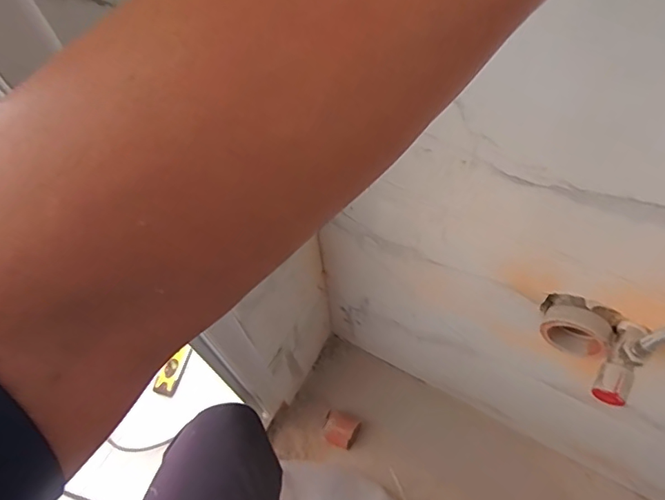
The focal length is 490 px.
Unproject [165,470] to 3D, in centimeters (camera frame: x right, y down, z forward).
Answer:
(-22.9, 30.3, 67.3)

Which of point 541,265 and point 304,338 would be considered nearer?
point 541,265

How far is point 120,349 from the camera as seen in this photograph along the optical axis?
14.3 cm

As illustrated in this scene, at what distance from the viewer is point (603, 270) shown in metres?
0.44

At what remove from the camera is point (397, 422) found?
36.47 inches

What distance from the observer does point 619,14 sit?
0.25 m

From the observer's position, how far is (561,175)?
35.4 centimetres

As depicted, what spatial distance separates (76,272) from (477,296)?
0.52m

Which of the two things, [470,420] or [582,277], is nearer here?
[582,277]

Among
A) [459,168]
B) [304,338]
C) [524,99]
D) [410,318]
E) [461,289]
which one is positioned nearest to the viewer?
[524,99]

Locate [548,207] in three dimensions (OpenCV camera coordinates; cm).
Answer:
(17.7, -3.5, 40.1)

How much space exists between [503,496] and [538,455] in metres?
0.09

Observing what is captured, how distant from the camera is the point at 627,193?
34.3 cm

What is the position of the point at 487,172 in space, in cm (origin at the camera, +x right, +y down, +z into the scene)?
(12.5, -6.2, 39.7)

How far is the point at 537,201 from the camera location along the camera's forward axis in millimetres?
399

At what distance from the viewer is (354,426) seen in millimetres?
889

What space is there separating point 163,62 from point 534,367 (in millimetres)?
665

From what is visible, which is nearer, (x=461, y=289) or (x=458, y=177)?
(x=458, y=177)

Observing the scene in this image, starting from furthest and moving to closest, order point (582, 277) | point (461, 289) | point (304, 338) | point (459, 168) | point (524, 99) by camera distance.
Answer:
point (304, 338), point (461, 289), point (582, 277), point (459, 168), point (524, 99)

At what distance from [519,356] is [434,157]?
1.209ft

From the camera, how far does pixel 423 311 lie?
691mm

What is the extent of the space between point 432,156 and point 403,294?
30.0cm

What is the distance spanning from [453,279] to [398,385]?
440 mm
